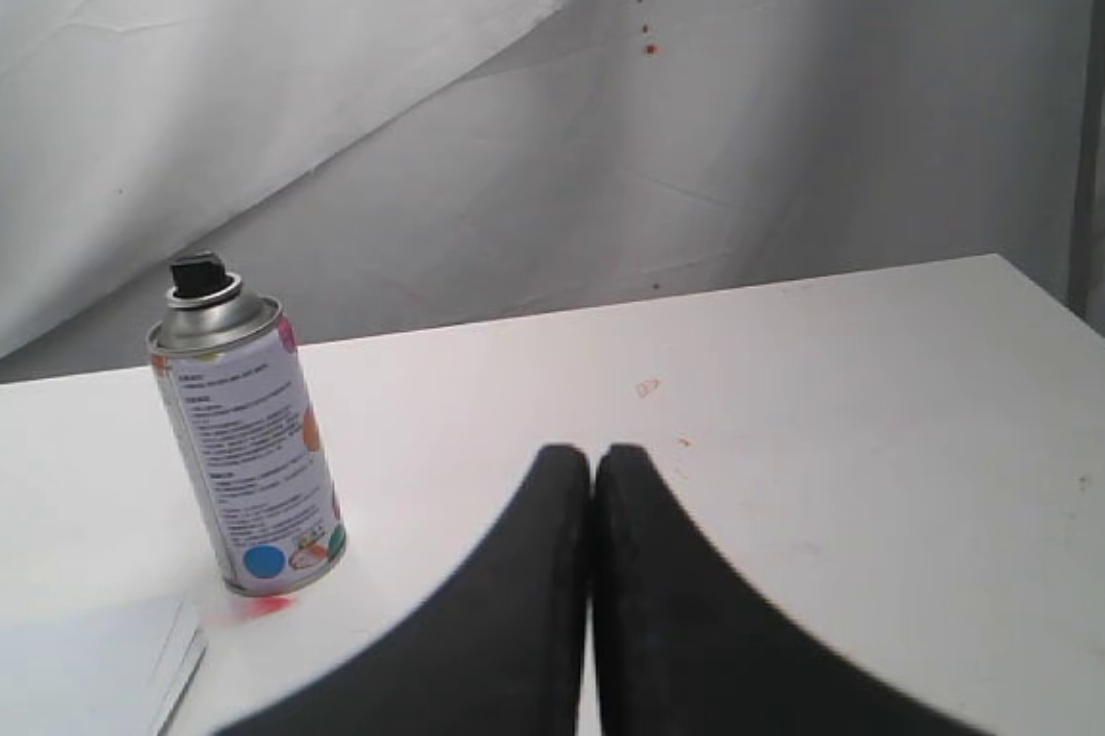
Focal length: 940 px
**Question:** From this vantage point, how far off is the can at (223, 350)?
[1] 15.9 inches
[2] 62.7 inches
[3] 25.1 inches
[4] 39.7 inches
**Answer:** [1] 15.9 inches

**Question:** The can at (223, 350), length end to end?
[1] 18.6 inches
[2] 10.8 inches
[3] 6.3 inches
[4] 31.8 inches
**Answer:** [3] 6.3 inches

**Question:** need distance the can at (223, 350) to the paper at (70, 696)
[1] 6.3 inches
[2] 2.4 inches
[3] 3.9 inches
**Answer:** [1] 6.3 inches

